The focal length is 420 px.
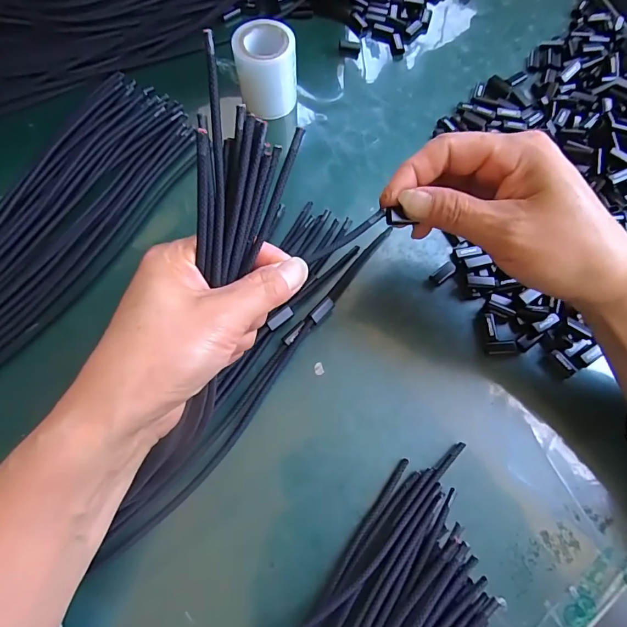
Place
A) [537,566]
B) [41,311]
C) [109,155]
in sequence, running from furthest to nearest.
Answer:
[109,155]
[41,311]
[537,566]

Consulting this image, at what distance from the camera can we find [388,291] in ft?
0.970

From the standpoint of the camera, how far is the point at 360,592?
22.2 cm

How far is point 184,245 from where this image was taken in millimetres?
201

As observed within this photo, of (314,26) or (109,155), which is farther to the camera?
(314,26)

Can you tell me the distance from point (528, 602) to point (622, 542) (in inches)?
2.62

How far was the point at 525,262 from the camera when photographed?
7.98 inches

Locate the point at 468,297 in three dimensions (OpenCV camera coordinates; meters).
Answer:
(0.109, -0.011, 0.294)

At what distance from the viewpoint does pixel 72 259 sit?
0.295m

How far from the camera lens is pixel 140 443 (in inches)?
7.27

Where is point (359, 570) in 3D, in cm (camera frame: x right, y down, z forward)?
(2.5, 14.0, 22.8)

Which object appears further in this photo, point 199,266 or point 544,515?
point 544,515

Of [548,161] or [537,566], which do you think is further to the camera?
[537,566]

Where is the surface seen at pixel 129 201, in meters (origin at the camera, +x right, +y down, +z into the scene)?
(-0.138, -0.084, 0.313)

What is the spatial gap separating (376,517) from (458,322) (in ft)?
0.443

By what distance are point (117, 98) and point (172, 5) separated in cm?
9.5

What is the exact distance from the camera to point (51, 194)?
0.304 meters

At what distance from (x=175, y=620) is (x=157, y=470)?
0.081m

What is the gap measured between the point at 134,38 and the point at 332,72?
171mm

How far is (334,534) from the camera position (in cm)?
24.0

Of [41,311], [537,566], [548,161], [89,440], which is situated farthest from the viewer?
[41,311]

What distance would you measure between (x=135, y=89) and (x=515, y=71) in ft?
1.082

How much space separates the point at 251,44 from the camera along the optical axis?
310 mm
